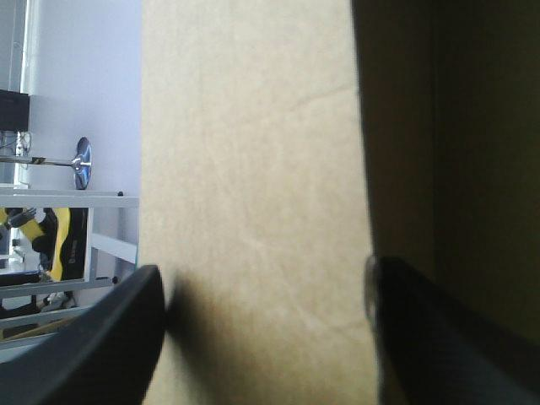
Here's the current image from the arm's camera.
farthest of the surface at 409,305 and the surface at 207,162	the surface at 207,162
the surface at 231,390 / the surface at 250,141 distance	6.1 cm
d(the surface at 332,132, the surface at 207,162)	4.2 cm
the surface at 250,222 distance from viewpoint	10.2 cm
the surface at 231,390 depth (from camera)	10.2 cm
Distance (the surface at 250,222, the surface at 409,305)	4.0 cm
